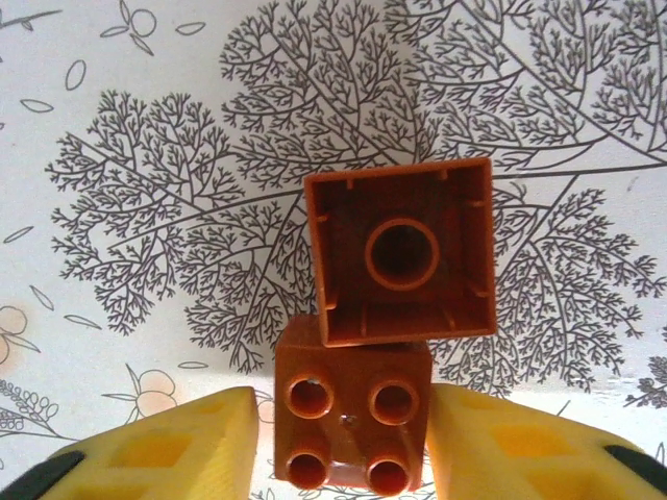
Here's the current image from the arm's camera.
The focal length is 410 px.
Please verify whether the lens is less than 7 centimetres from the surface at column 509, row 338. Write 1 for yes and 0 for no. 0
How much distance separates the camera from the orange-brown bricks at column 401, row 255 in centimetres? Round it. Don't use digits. eight centimetres
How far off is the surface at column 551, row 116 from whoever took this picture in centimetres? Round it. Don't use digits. nine centimetres
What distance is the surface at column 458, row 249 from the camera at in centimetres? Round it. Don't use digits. eight centimetres
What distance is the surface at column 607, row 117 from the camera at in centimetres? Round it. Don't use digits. nine centimetres
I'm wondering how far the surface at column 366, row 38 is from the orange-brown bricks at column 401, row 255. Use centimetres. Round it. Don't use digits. five centimetres
